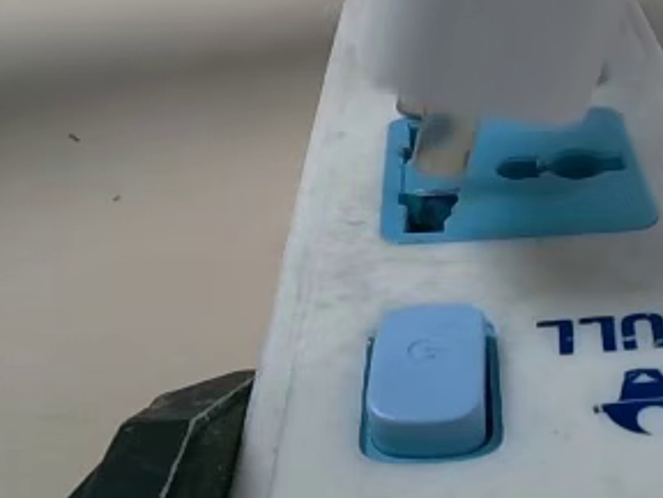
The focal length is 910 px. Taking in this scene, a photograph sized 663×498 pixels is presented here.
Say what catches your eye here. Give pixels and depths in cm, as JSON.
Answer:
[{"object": "blue switch", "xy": [424, 383], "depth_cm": 8.0}]

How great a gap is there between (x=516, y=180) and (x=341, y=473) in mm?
50

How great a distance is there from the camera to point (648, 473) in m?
0.071

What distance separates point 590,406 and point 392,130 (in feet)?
0.202

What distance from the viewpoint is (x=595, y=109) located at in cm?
12.4

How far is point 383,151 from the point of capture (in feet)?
0.410

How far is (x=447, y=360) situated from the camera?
0.082 meters

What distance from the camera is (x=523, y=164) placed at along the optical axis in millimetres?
116

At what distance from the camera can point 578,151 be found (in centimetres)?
11.5

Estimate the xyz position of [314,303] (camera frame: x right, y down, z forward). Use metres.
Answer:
(-0.002, 0.006, 0.099)

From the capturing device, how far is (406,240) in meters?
0.105

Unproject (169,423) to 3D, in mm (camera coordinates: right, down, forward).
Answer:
(-14, 15, 80)

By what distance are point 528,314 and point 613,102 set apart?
1.97 inches

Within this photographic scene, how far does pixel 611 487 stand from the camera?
2.79 inches

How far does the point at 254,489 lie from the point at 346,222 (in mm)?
43
